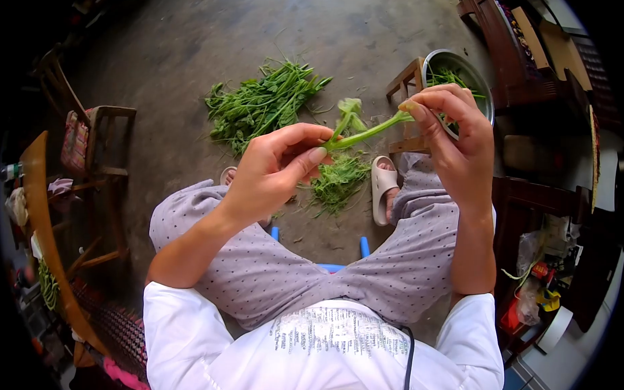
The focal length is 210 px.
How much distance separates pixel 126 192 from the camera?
0.708 metres

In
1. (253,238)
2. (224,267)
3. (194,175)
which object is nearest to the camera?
(224,267)

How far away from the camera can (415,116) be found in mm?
151

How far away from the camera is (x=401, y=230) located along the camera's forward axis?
42.5 centimetres

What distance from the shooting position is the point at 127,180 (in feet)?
2.317

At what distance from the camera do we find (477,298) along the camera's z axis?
21.6 centimetres

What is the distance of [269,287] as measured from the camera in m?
0.388

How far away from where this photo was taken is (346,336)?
244 millimetres

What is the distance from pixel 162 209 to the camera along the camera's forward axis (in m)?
0.293

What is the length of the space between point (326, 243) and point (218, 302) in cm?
50.6

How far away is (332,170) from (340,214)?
0.580ft

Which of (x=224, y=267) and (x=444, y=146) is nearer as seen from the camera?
(x=444, y=146)

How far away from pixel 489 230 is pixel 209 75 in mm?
921

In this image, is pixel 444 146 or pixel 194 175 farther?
pixel 194 175

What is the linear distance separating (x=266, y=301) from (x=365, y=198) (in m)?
0.534

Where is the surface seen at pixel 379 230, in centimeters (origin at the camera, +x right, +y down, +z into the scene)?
(27.6, 14.4, 81.1)

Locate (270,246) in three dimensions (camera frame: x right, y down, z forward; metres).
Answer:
(-0.090, 0.112, 0.440)

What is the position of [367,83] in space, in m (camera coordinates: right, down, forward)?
(0.211, -0.429, 0.700)

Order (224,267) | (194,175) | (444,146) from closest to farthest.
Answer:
(444,146) → (224,267) → (194,175)

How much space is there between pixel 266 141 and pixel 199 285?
0.975ft

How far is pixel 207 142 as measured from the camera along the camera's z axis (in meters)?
0.701

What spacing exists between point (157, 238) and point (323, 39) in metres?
0.859
